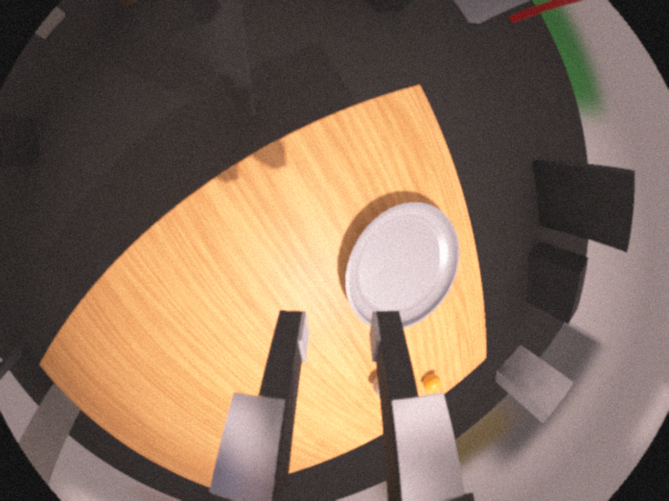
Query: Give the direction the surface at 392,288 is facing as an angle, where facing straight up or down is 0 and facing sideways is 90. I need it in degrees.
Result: Approx. 0 deg.
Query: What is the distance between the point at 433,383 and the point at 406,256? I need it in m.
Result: Approx. 0.327 meters.
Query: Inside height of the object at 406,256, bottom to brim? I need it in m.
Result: Approx. 0.020 meters.
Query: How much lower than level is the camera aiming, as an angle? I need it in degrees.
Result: Approx. 68 deg.
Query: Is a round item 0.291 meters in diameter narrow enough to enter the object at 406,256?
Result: No.
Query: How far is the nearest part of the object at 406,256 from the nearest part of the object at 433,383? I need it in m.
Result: Approx. 0.201 meters.
